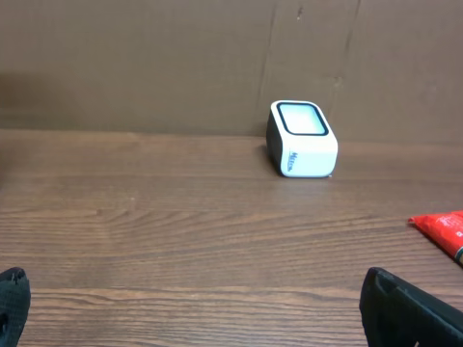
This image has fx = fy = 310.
Question: Is the white barcode scanner left or right of the robot hand?
A. right B. left
Answer: A

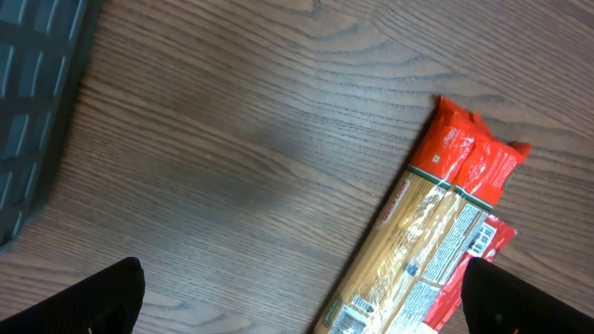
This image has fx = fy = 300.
Question: Is the pasta pack near [446, 194] left or right of the robot hand?
A. left B. right
Answer: B

